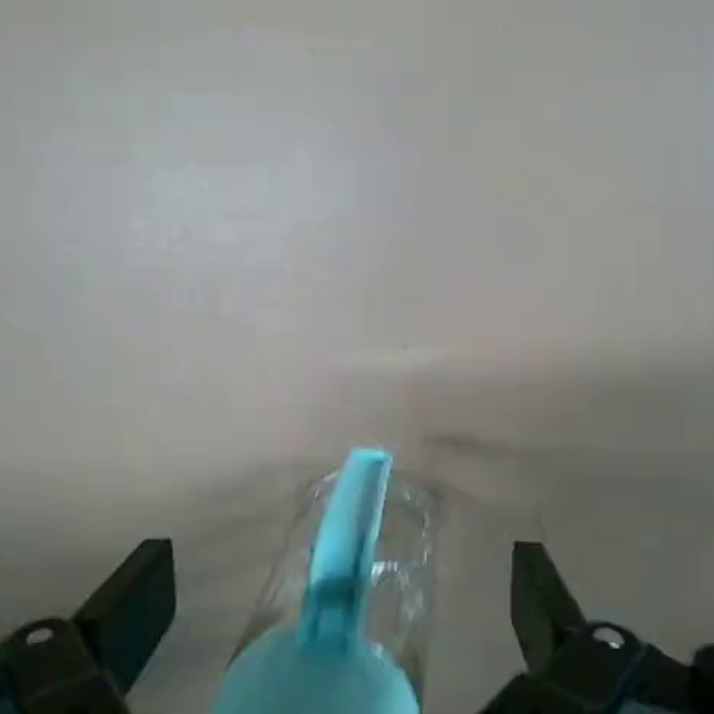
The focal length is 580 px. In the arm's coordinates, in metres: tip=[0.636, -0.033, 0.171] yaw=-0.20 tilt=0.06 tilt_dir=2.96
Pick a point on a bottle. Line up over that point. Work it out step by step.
Bottle: at (387, 555)
Going straight down, the gripper lands at: (359, 508)
Error right in the image ≈ 0.001 m
Error up in the image ≈ -0.085 m
Image right, in the arm's axes = (cos(yaw), sin(yaw)) = (cos(-0.20), sin(-0.20)) = (0.980, -0.199)
Image up, in the arm's axes = (-sin(yaw), cos(yaw)) = (0.199, 0.980)
Move = error right · image right + error up · image up = 0.001 · (0.980, -0.199) + (-0.085) · (0.199, 0.980) = (-0.016, -0.083) m
New position = tip + move = (0.636, -0.033) + (-0.016, -0.083) = (0.620, -0.116) m
Distance to move = √((-0.016)² + (-0.083)²) = 0.085 m
Lined up already (within 0.02 m)? 0.085 ≥ 0.02, so no
